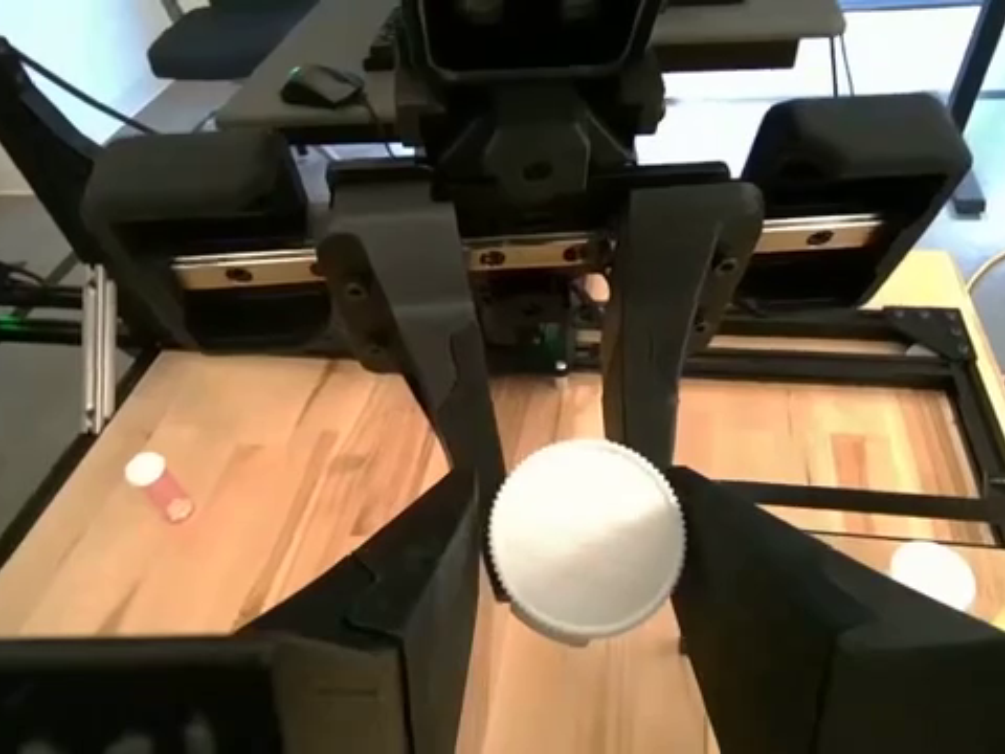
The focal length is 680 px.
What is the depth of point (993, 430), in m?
0.50
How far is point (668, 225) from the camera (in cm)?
14.2
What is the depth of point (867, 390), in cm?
54.9
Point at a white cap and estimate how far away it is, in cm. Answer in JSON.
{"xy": [583, 520], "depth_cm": 9.3}
